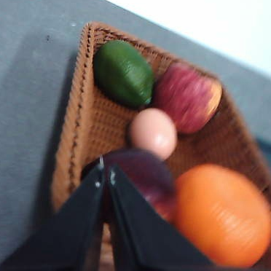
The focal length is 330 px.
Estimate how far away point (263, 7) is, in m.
0.72
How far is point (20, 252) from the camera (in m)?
0.07
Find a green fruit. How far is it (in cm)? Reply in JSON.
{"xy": [124, 73], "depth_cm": 35.3}
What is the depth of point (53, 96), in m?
0.35
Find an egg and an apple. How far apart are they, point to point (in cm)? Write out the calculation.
Egg: at (153, 133), depth: about 29.8 cm
Apple: at (187, 96), depth: about 34.6 cm
Difference in the image plane: about 5.3 cm
Depth difference = 34.6 - 29.8 = 4.8 cm
Straight-line distance = sqrt(difference in the image plane^2 + depth difference^2) = sqrt(5.3^2 + 4.8^2) = 7.2 cm
